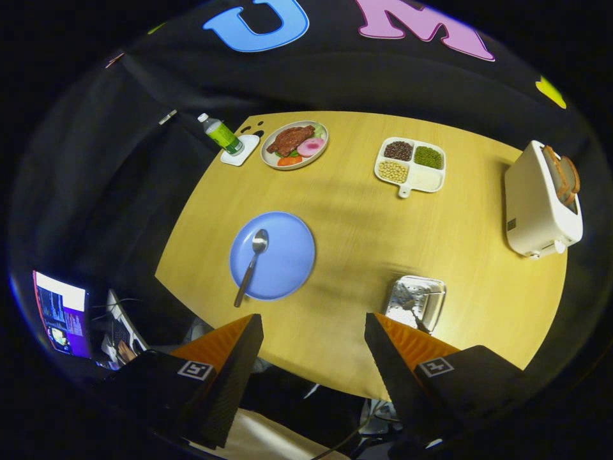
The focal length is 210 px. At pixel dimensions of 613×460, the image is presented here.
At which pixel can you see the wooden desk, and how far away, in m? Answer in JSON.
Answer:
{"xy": [361, 223], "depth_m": 0.405}

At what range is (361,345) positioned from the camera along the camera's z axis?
1.018 ft

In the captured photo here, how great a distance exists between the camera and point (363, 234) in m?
0.40

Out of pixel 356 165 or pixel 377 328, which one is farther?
pixel 356 165

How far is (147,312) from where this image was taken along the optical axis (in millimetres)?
859

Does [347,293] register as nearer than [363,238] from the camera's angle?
Yes

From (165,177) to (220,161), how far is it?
16.32 inches

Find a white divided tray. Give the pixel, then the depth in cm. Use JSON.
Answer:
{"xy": [411, 165], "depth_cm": 40.5}

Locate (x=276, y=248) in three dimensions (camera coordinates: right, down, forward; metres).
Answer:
(-0.065, 0.044, 0.442)

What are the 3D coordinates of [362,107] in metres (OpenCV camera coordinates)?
(0.175, -0.463, 0.553)

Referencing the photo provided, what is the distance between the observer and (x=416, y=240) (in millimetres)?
354

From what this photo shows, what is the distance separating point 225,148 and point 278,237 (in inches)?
16.23

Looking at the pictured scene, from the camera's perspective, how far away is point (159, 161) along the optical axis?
762 millimetres

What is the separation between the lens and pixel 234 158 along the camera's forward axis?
2.068 feet

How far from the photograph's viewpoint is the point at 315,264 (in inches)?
15.86

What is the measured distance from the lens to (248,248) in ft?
1.52

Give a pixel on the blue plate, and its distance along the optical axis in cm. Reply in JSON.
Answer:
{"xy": [285, 255], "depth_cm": 42.8}

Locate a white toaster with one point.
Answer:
(540, 202)

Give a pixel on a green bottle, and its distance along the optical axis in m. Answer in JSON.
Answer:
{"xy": [220, 133], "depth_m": 0.535}

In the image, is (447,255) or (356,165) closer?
(447,255)

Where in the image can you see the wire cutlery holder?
(416, 302)

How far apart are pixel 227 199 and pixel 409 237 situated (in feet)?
1.58

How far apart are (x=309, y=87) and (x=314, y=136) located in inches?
8.99
